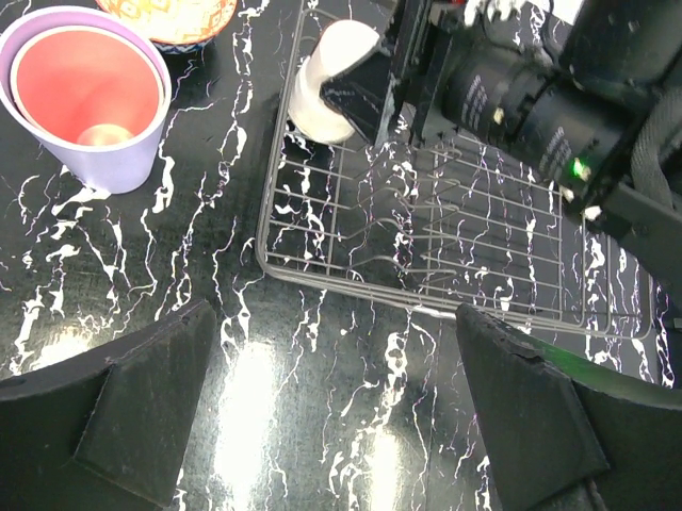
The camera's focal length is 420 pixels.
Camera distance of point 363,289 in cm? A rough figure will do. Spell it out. forty-two centimetres
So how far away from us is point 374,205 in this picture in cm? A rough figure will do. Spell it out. forty-four centimetres
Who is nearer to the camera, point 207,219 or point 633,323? point 207,219
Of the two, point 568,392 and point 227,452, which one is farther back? point 227,452
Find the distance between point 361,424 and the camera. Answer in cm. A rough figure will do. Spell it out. forty centimetres
